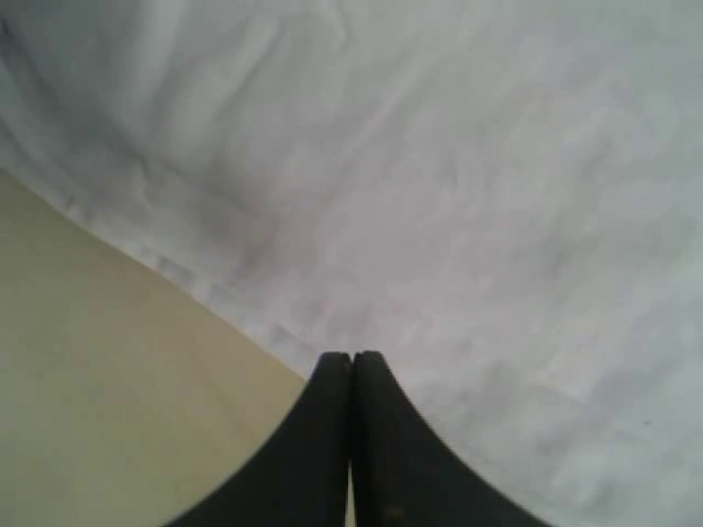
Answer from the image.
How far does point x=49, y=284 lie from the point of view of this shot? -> 0.201 m
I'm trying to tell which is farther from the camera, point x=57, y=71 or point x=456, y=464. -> Point x=57, y=71
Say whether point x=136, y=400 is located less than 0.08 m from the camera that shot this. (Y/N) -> N
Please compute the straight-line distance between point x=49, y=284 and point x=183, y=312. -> 0.055 m
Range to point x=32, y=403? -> 0.211 m
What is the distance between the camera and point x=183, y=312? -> 0.187 m
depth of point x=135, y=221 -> 0.185 m
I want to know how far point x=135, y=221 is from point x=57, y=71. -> 0.057 m
